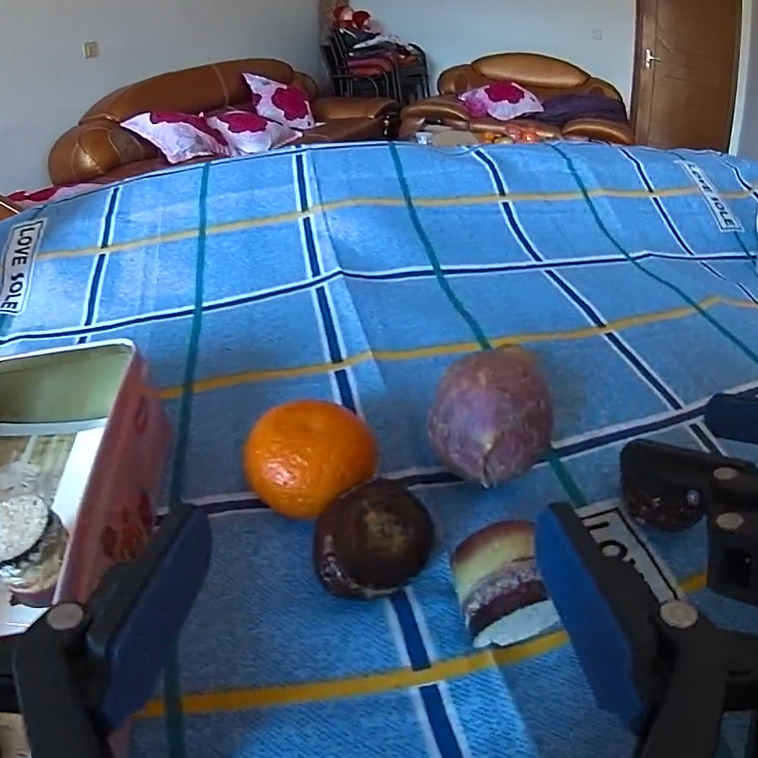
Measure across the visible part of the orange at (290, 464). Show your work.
True size ≈ 4.5 cm
Opposite edges: (254, 491), (358, 416)
Size in pixels = sqrt((358 - 254)^2 + (491 - 416)^2) = 128 px
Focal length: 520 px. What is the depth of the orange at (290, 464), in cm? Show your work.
Depth = focal length * true size / size in pixels = 520 * 4.5 / 128 = 18.3 cm
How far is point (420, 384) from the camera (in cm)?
24.2
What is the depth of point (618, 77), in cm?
324.1
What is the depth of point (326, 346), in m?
0.271
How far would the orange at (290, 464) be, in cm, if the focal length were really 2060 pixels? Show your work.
Depth = focal length * true size / size in pixels = 2060 * 4.5 / 128 = 72.4 cm
